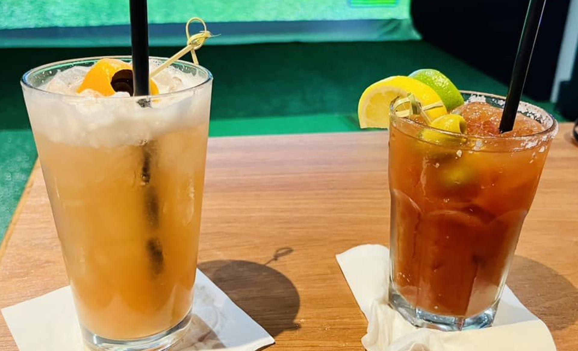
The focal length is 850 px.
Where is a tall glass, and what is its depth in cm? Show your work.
Position in the image: (458, 217)
Endpoints: (429, 327), (493, 95)
Span in pixels = √((493 - 429)² + (327 - 95)²) = 241 px
True span ≈ 13.0 cm
Distance = focal length · true span / span in pixels = 850 · 13.0 / 241 = 45.9 cm
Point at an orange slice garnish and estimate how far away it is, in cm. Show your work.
Position in the image: (106, 76)
Endpoints: (84, 77), (151, 79)
Span in pixels = √((151 - 84)² + (79 - 77)²) = 67 px
True span ≈ 3.3 cm
Distance = focal length · true span / span in pixels = 850 · 3.3 / 67 = 41.9 cm
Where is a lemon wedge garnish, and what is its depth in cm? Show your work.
Position in the image: (389, 92)
Endpoints: (357, 107), (437, 93)
Span in pixels = √((437 - 357)² + (107 - 93)²) = 81 px
True span ≈ 4.5 cm
Distance = focal length · true span / span in pixels = 850 · 4.5 / 81 = 47.2 cm
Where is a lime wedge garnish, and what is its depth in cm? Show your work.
Position in the image: (440, 87)
Endpoints: (418, 69), (462, 104)
Span in pixels = √((462 - 418)² + (104 - 69)²) = 56 px
True span ≈ 3.1 cm
Distance = focal length · true span / span in pixels = 850 · 3.1 / 56 = 47.1 cm
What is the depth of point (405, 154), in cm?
45.9
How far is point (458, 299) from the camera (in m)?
0.473
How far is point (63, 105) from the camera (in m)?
0.400
